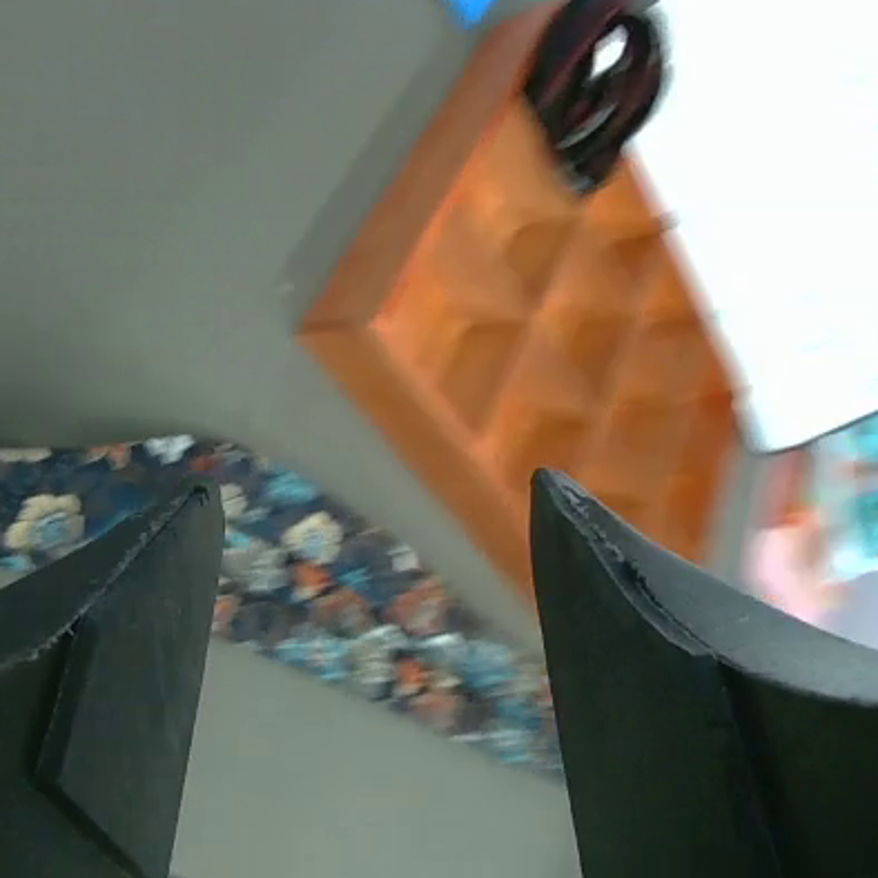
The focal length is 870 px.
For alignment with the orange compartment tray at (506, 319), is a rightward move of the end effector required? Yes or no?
yes

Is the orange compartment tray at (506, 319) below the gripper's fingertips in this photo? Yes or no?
no

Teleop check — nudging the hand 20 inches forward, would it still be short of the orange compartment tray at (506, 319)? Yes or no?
no

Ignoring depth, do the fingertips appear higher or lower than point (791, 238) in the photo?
lower

